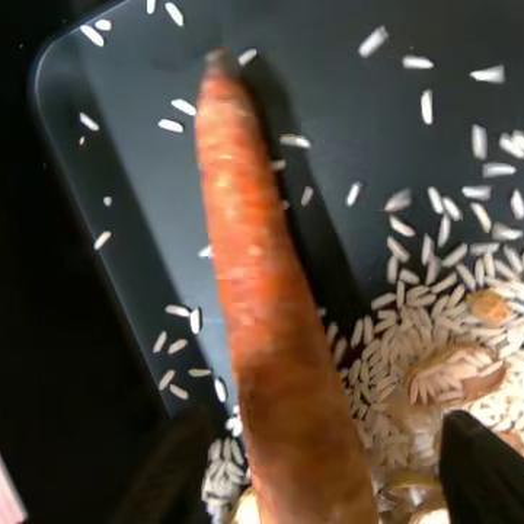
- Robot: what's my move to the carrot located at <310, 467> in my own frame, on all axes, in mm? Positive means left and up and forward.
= [2, -8, -3]
